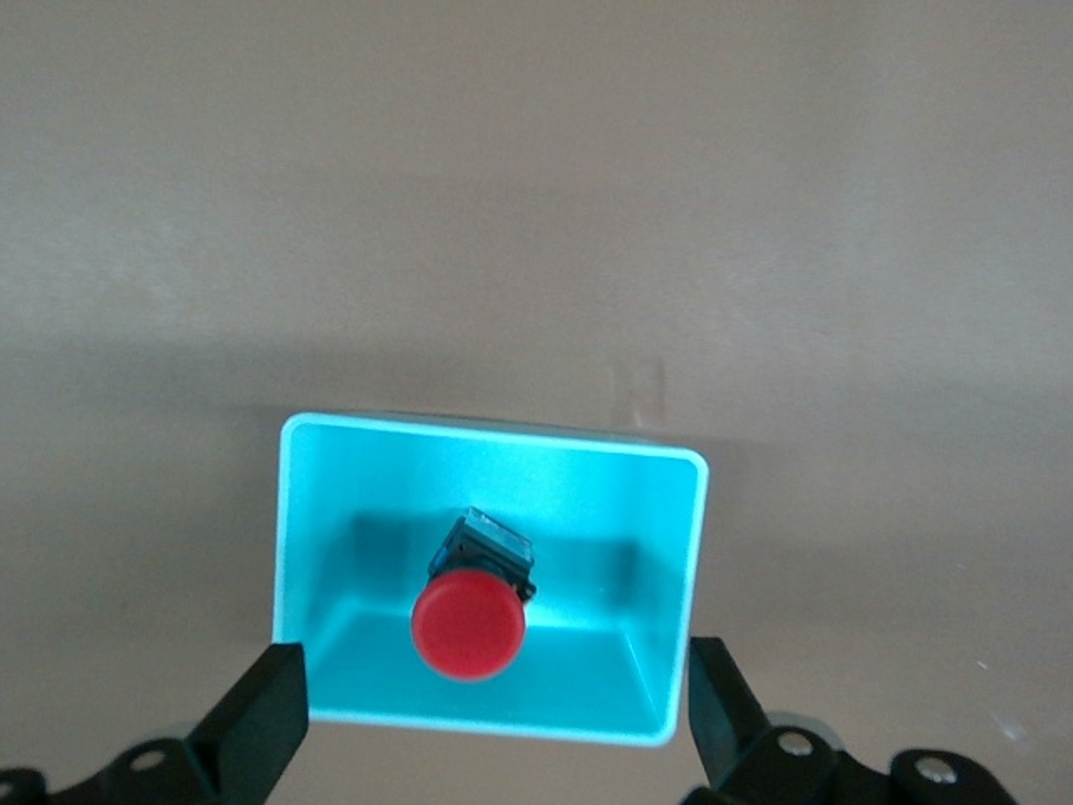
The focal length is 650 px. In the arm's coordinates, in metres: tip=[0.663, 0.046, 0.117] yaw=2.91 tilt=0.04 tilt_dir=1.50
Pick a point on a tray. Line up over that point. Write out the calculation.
Tray: at (671, 554)
Where the gripper would land: (510, 570)
Error right in the picture: about 0.059 m
Error up in the picture: about -0.002 m
Picture right, in the arm's axes = (cos(yaw), sin(yaw)) = (cos(2.91), sin(2.91)) = (-0.973, 0.230)
Picture up, in the arm's axes = (-sin(yaw), cos(yaw)) = (-0.230, -0.973)
Move = error right * picture right + error up * picture up = 0.059 * (-0.973, 0.230) + (-0.002) * (-0.230, -0.973) = (-0.057, 0.016) m
Target = tip + move = (0.663, 0.046) + (-0.057, 0.016) = (0.606, 0.062) m
Length of the move = sqrt((-0.057)^2 + 0.016^2) = 0.059 m
Lined up before moving (within 0.02 m)? 0.059 >= 0.02, so no
